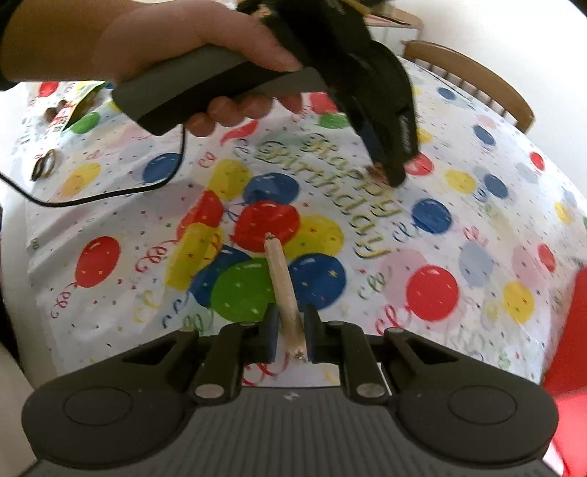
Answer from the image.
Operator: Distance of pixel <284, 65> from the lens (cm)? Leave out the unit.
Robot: 11.5
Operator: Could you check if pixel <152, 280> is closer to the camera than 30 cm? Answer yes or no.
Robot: Yes
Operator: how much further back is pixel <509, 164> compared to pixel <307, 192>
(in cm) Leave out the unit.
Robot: 6.6
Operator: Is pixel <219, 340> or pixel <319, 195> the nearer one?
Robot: pixel <219, 340>
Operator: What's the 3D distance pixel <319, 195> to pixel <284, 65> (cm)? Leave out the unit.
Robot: 12.1
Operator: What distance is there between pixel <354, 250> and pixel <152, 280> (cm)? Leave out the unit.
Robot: 14.7
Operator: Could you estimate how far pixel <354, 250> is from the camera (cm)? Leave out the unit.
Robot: 19.7
